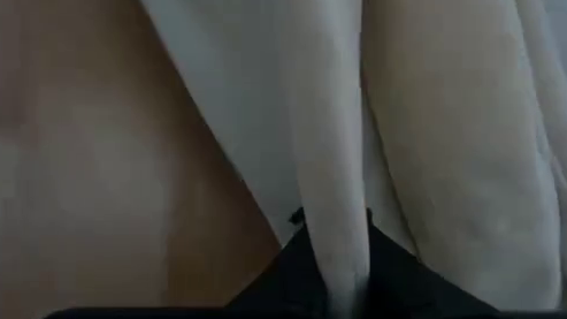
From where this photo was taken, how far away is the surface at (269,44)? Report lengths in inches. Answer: roughly 5.4 inches
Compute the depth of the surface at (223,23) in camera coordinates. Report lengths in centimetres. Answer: roughly 13.7 centimetres
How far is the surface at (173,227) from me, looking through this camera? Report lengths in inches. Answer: roughly 5.2 inches
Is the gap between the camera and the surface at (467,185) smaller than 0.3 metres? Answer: yes
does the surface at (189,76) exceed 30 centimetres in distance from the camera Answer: no
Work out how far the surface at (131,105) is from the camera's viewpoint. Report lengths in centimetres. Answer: roughly 13.4 centimetres
